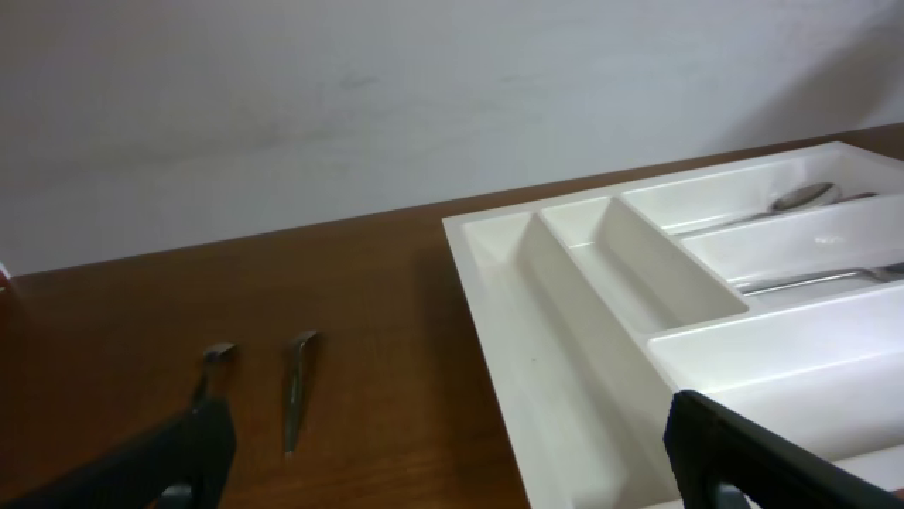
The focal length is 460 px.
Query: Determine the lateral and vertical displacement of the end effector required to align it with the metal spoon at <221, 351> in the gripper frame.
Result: 20.1 cm to the left, 17.5 cm down
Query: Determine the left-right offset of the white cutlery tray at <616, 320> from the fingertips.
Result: 10.5 cm to the right
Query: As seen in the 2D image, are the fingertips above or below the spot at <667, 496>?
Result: above
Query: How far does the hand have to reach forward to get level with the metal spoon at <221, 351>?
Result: ~24.6 cm
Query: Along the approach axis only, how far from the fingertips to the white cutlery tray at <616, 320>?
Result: ~17.6 cm
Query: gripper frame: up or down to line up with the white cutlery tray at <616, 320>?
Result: down
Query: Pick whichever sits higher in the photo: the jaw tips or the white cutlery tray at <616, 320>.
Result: the white cutlery tray at <616, 320>
